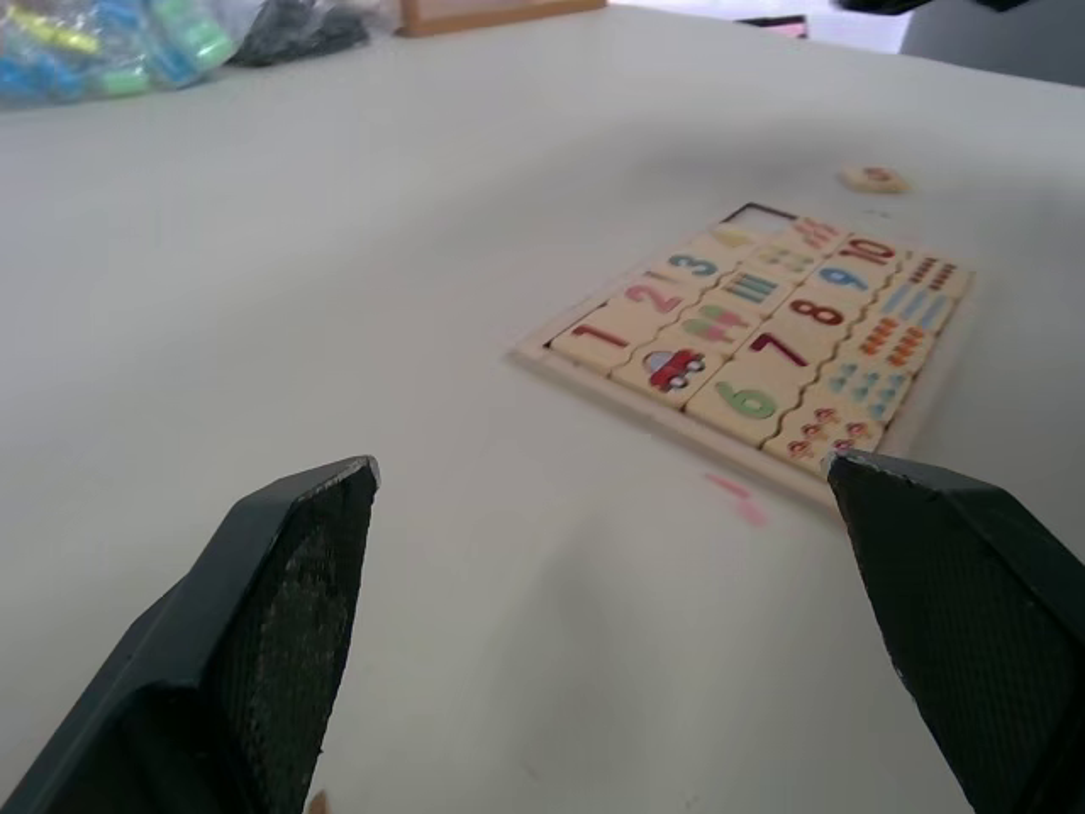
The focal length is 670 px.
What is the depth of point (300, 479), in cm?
8.3
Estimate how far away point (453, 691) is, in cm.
14.1
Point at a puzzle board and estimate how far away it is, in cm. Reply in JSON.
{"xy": [785, 340], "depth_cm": 25.0}
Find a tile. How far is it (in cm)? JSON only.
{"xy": [743, 402], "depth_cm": 21.9}
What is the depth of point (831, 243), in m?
0.321
